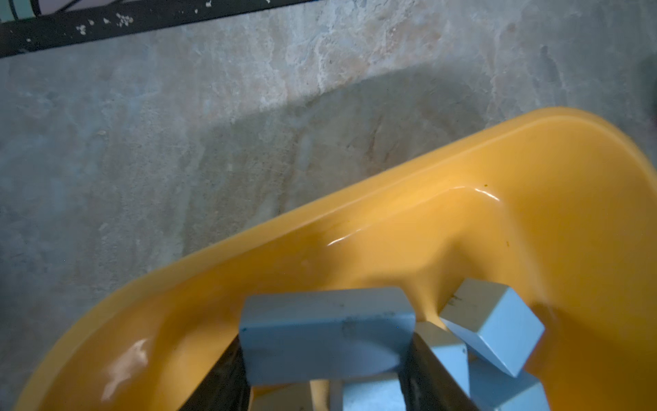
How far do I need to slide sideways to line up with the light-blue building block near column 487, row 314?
Roughly 8.4 cm right for the light-blue building block near column 487, row 314.
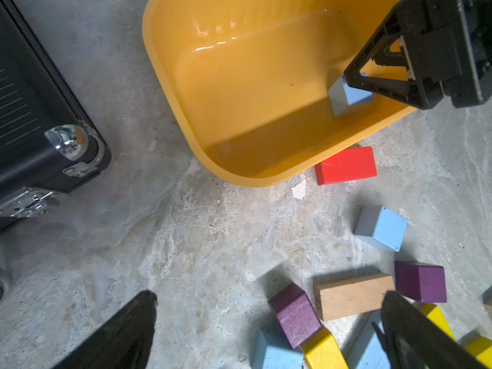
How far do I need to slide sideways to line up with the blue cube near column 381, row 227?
Roughly 10.3 cm right for the blue cube near column 381, row 227.
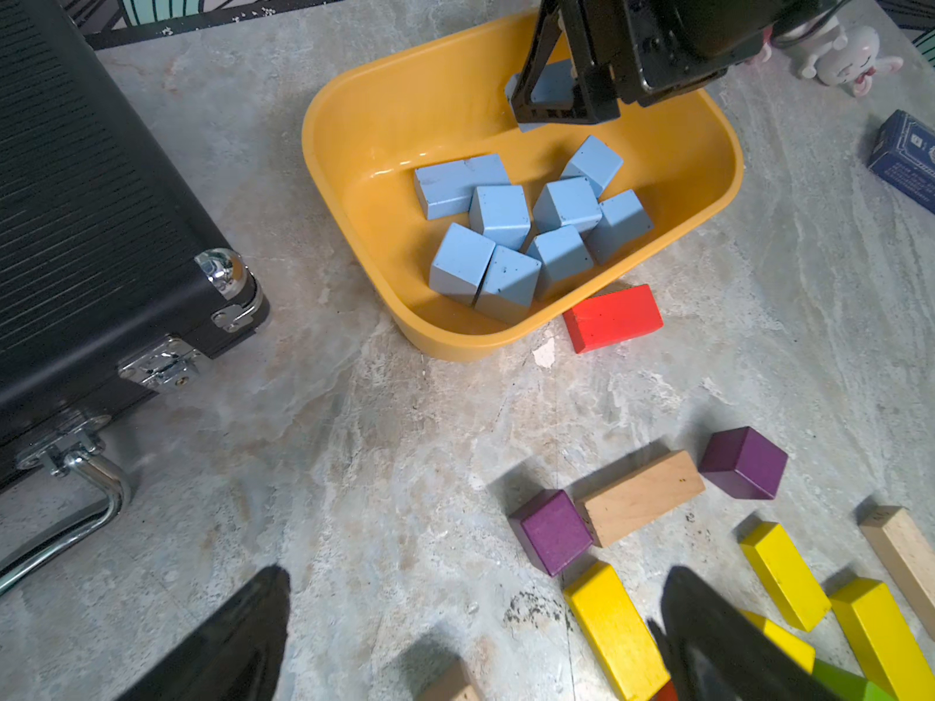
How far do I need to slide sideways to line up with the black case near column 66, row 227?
Roughly 17.4 cm left for the black case near column 66, row 227.
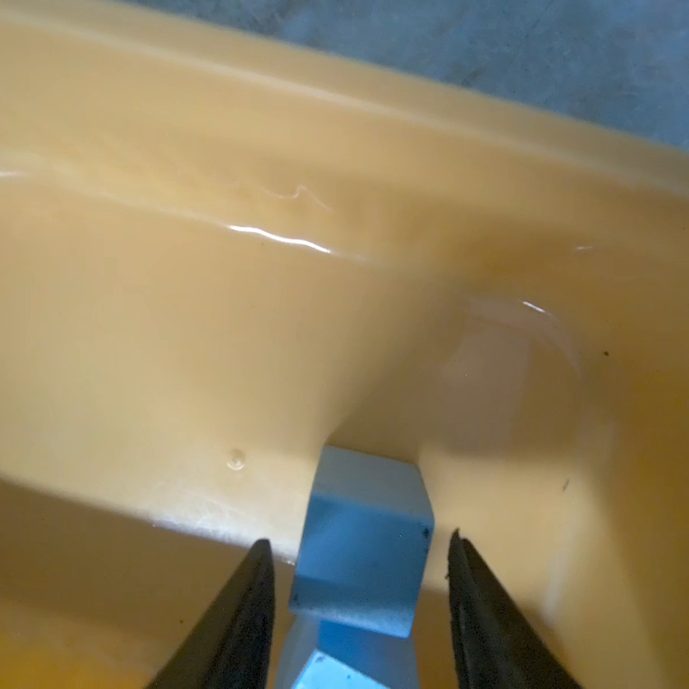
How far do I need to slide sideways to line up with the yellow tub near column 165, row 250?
Roughly 5.8 cm left for the yellow tub near column 165, row 250.
